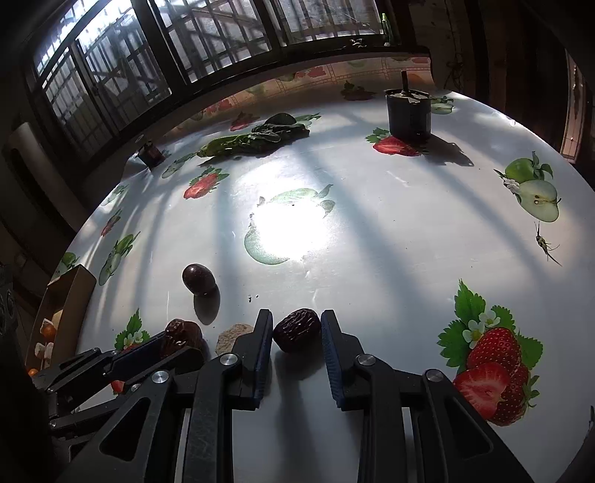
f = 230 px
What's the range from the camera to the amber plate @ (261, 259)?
I don't see an amber plate.
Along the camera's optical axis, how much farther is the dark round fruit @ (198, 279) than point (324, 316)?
Something like 0.041 m.
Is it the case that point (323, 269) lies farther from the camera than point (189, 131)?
No
